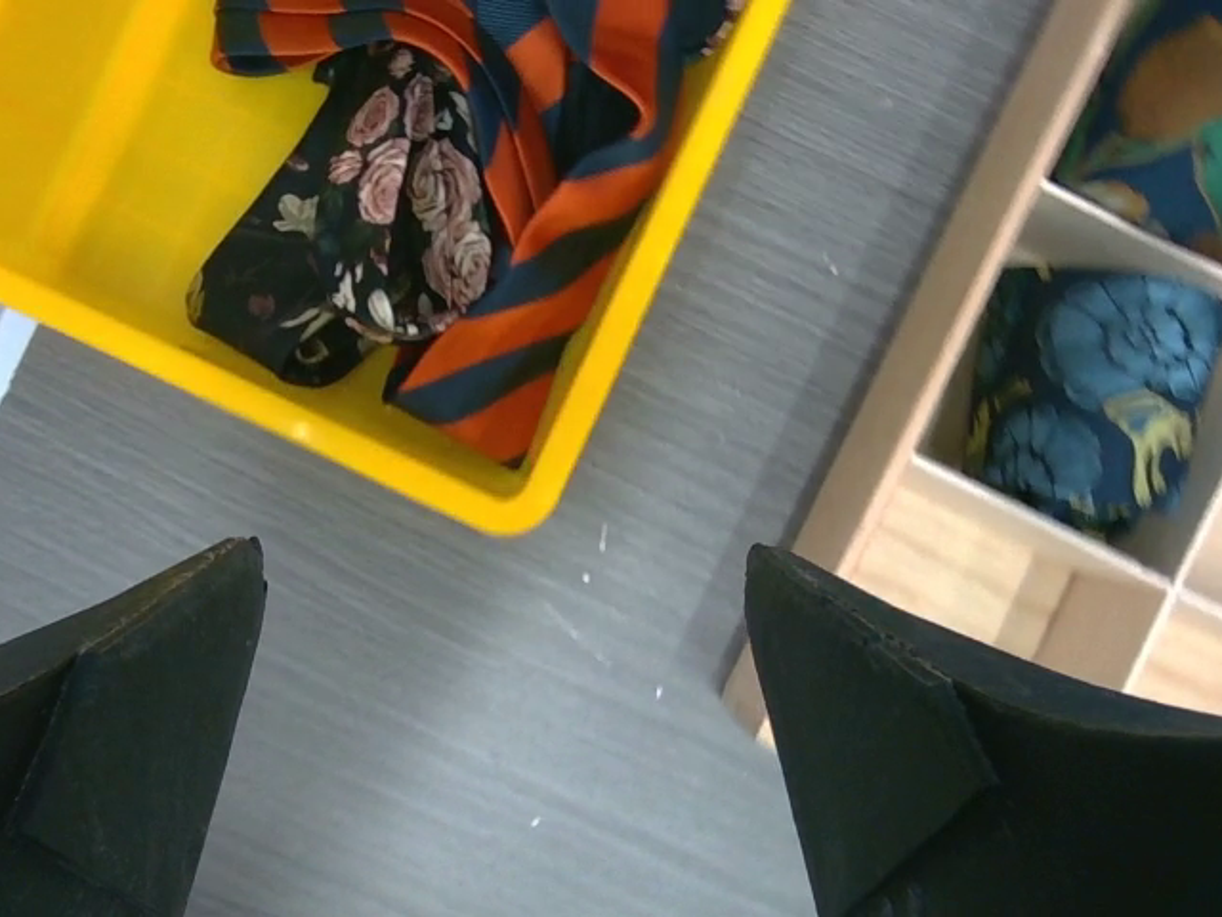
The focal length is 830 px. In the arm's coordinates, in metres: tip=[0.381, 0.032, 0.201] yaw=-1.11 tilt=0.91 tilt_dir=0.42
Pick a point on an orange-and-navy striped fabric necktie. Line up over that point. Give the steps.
Orange-and-navy striped fabric necktie: at (564, 65)
Spot straight below the gripper: (489, 533)
Offset right in the image ≈ 0.026 m
Offset up in the image ≈ 0.163 m
Image right, in the arm's axes = (cos(yaw), sin(yaw)) = (cos(-1.11), sin(-1.11)) = (0.445, -0.896)
Image up, in the arm's axes = (-sin(yaw), cos(yaw)) = (0.896, 0.445)
Move = offset right × image right + offset up × image up = 0.026 × (0.445, -0.896) + 0.163 × (0.896, 0.445) = (0.158, 0.049) m
Goal = tip + move = (0.381, 0.032) + (0.158, 0.049) = (0.539, 0.081) m
Distance to move = √(0.158² + 0.049²) = 0.165 m
Lined up before the move (within 0.02 m)? 0.165 ≥ 0.02, so no
